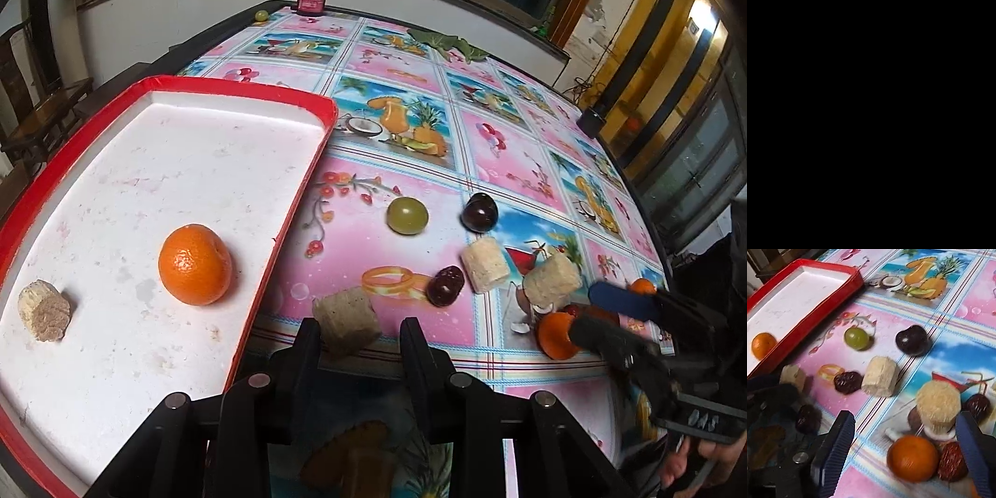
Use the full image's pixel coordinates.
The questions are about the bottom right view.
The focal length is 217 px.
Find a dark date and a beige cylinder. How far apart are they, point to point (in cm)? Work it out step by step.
Dark date: pixel (807, 417), depth ≈ 17.4 cm
Beige cylinder: pixel (937, 405), depth ≈ 13.6 cm
Gap in the image plane ≈ 11.0 cm
Depth gap = 17.4 - 13.6 = 3.8 cm
Total distance = √(gap in the image plane² + depth gap²) = √(11.0² + 3.8²) = 11.6 cm
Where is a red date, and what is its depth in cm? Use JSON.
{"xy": [952, 462], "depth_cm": 12.9}
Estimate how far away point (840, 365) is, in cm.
21.9
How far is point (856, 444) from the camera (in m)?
0.17
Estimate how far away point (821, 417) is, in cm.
18.8
